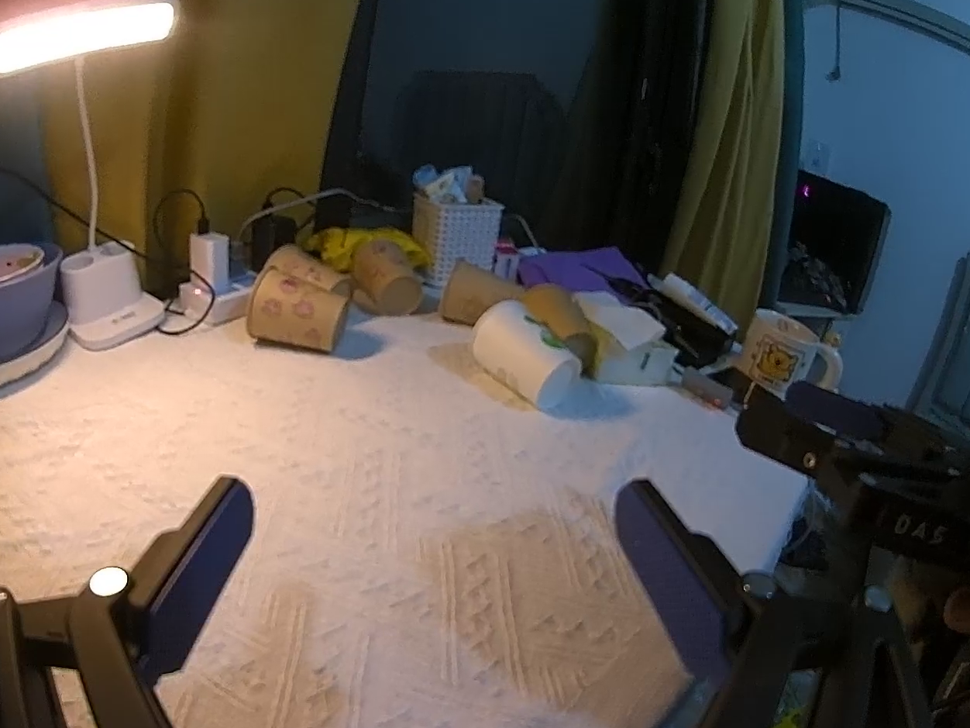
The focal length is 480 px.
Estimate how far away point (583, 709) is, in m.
0.169
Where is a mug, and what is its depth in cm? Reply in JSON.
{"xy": [780, 349], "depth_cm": 44.2}
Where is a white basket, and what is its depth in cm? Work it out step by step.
Pixel: (453, 233)
Endpoints: (415, 239), (496, 245)
Span in pixels = √((496 - 415)² + (245 - 239)²) = 81 px
True span ≈ 11.1 cm
Distance from the camera = focal length · true span / span in pixels = 480 · 11.1 / 81 = 65.8 cm
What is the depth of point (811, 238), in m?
1.351
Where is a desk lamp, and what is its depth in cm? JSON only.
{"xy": [108, 307], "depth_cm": 41.1}
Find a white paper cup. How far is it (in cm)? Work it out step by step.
Pixel: (513, 346)
Endpoints: (482, 316), (565, 396)
Span in pixels = √((565 - 482)² + (396 - 316)²) = 115 px
True span ≈ 10.1 cm
Distance from the camera = focal length · true span / span in pixels = 480 · 10.1 / 115 = 42.2 cm
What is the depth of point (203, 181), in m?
0.467
